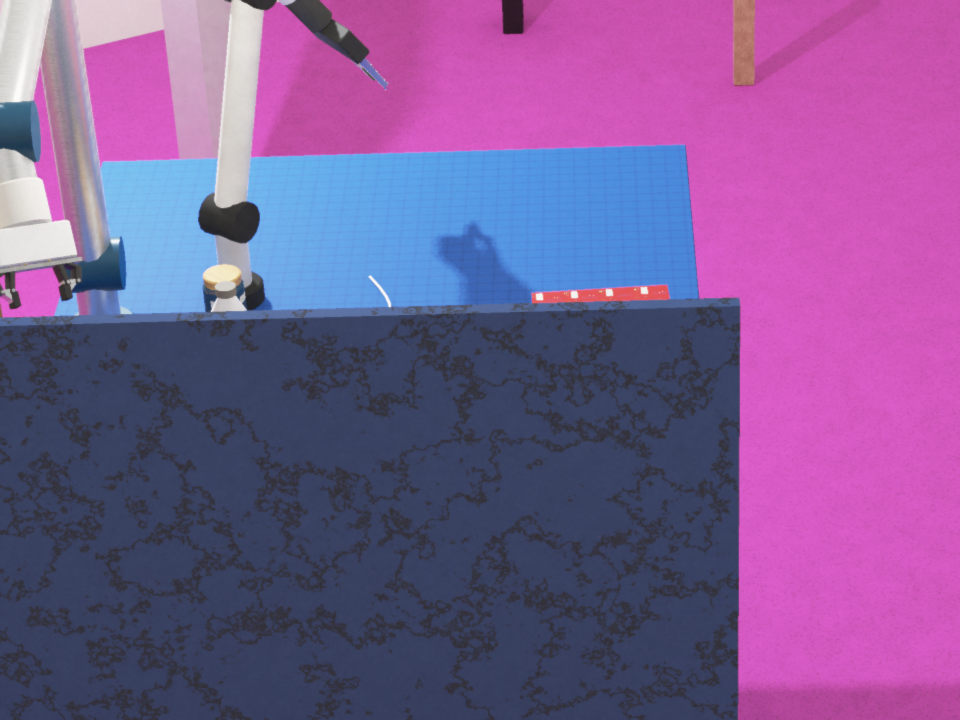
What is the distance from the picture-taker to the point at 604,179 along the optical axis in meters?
4.433

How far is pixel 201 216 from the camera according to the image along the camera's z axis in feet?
13.308

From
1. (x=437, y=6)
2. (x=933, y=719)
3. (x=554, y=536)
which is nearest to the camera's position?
(x=554, y=536)

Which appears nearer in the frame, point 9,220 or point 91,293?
point 9,220

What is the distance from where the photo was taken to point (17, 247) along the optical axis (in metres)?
3.438

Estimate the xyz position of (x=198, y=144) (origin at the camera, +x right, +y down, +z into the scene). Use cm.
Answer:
(-59.2, -45.3, 558.7)

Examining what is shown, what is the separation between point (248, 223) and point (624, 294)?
0.584 meters

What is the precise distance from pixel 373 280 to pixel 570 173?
0.469 metres

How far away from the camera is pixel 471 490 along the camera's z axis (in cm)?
322.6

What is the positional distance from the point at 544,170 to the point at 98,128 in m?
2.578

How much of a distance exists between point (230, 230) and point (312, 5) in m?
0.401

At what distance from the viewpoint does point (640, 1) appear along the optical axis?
730.8 centimetres

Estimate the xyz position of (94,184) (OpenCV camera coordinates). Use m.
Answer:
(-0.564, -0.257, 3.886)

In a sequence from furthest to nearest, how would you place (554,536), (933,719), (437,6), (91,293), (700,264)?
(437,6) → (700,264) → (933,719) → (91,293) → (554,536)

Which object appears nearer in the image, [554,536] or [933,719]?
[554,536]

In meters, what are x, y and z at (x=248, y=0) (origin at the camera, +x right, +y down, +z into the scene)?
(-0.342, -0.532, 3.928)

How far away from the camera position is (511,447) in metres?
3.192

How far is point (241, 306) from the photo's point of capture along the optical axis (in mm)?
3847

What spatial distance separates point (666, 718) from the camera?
3404 mm

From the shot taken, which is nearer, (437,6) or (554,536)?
(554,536)

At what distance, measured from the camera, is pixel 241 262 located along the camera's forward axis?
408.6 cm

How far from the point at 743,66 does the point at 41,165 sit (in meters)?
1.796

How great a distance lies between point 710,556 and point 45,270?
3.211 meters
